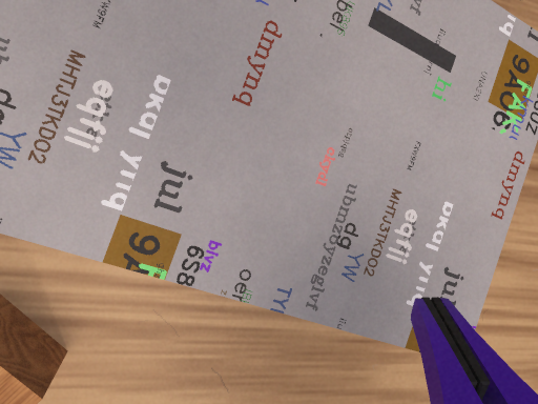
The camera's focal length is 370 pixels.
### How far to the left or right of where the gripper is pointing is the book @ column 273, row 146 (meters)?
I'd say 0.045 meters to the left.

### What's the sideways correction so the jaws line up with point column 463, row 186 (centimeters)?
4.1 centimeters to the right, roughly.

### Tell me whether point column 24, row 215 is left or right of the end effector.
Should be left.

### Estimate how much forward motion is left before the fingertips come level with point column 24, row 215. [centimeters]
2.1 centimeters forward.

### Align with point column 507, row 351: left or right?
Right, as far as I can tell.

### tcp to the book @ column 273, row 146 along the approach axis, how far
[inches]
2.0 inches or so.

